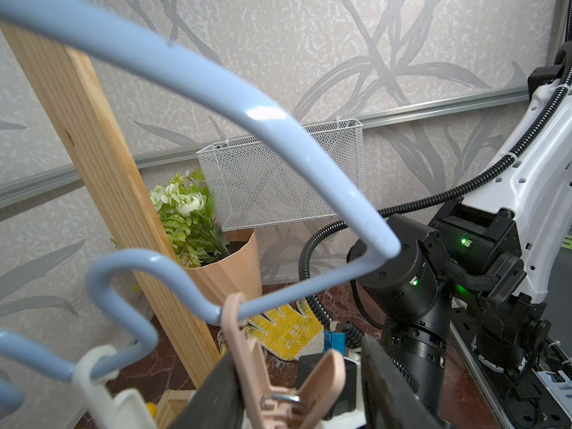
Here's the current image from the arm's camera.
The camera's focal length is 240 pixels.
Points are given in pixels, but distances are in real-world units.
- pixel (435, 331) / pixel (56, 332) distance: 65cm.
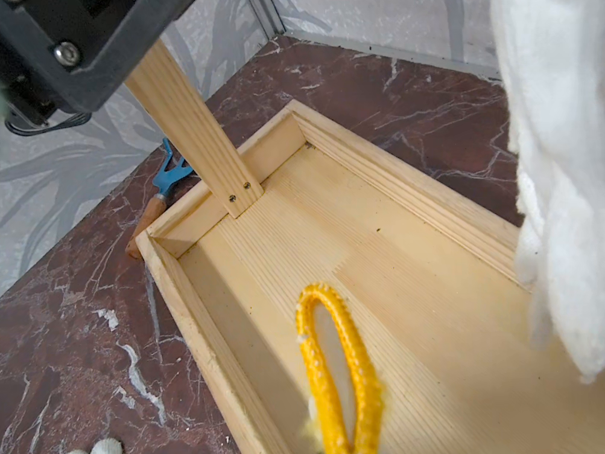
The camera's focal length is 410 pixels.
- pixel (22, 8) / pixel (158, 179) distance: 48cm.
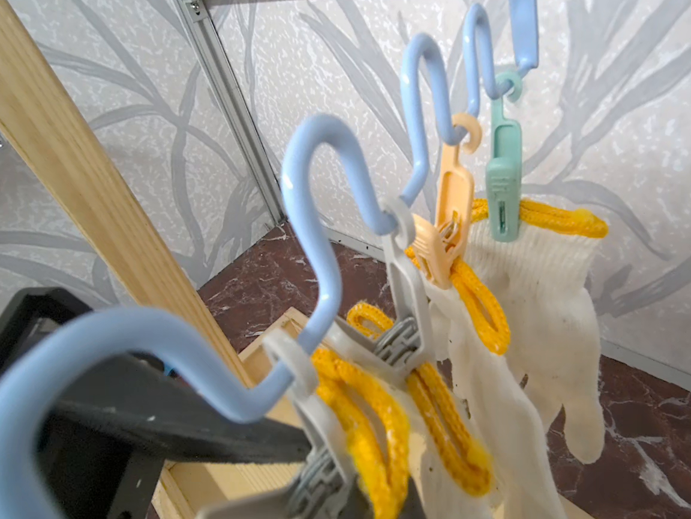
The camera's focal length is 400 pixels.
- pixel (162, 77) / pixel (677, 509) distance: 81cm.
